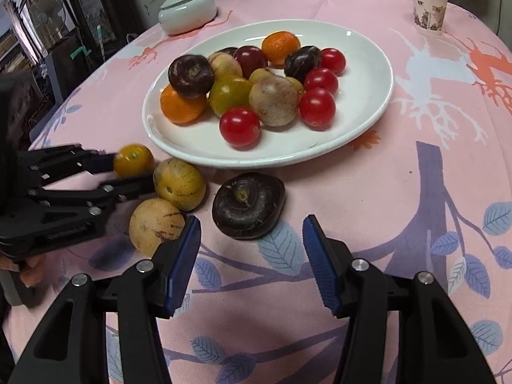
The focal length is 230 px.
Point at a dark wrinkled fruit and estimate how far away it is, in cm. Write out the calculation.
Location: (248, 204)
Opposite edges: (214, 198), (281, 214)
Span in the image = sqrt((281 - 214)^2 + (214 - 198)^2) = 69 px
Real span ≈ 4.4 cm
Distance = focal length * real span / span in the image = 230 * 4.4 / 69 = 14.7 cm
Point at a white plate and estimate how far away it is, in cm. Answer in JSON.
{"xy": [256, 161], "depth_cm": 14.0}
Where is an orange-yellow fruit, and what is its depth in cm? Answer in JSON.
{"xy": [134, 159], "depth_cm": 16.8}
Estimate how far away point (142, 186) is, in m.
0.165
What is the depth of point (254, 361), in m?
0.098
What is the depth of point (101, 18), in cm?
108.1
